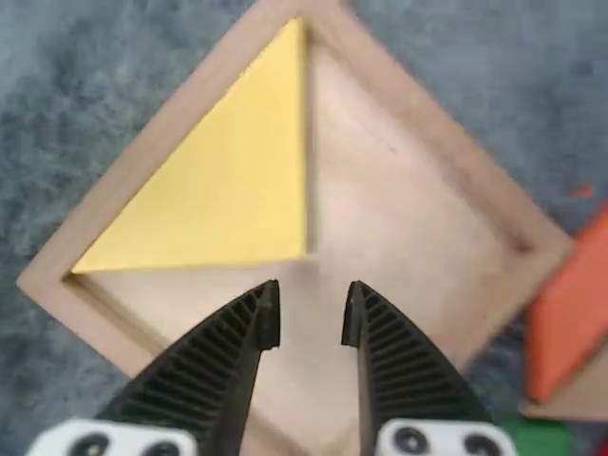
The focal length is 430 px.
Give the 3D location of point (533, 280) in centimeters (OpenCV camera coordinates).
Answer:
(7.6, 1.9, 14.1)

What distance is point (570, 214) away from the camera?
5.58 inches

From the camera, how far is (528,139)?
0.454 ft

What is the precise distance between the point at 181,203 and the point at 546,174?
4.55 inches

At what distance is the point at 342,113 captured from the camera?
0.442 ft

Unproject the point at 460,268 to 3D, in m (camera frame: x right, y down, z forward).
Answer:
(0.052, 0.015, 0.140)

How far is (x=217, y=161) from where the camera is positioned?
126 millimetres

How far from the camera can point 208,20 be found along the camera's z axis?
0.427 feet

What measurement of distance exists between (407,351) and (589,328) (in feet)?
0.260

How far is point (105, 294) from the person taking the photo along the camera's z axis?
13.5 centimetres

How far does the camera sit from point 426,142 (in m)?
0.137

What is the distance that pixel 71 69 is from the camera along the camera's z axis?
13.0 centimetres

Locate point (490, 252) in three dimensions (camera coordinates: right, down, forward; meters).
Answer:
(0.062, 0.010, 0.141)

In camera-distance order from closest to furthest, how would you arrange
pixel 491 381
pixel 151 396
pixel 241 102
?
pixel 151 396 < pixel 241 102 < pixel 491 381

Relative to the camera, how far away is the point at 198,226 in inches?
5.02

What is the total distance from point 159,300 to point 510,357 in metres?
0.117

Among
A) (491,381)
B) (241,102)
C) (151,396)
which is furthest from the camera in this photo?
(491,381)

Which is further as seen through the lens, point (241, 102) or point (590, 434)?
point (590, 434)

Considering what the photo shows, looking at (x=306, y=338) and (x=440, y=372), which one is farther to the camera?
(x=306, y=338)

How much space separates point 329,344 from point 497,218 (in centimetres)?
6.8

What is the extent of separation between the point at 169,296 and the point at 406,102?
3.76 inches

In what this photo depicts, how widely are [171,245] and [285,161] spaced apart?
42 mm
